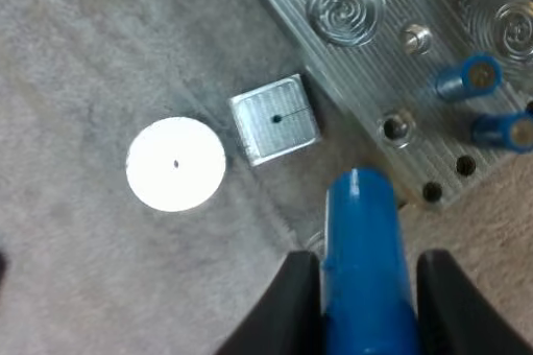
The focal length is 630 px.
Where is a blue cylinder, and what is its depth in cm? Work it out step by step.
Position in the image: (478, 77)
Endpoints: (464, 61), (473, 97)
Size in pixels = √((473 - 464)² + (97 - 61)²) = 37 px
Physical size ≈ 1.8 cm
Depth = focal length × physical size / size in pixels = 630 × 1.8 / 37 = 30.6 cm
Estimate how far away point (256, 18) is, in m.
0.366
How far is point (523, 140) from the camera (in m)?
0.281
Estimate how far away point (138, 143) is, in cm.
33.2
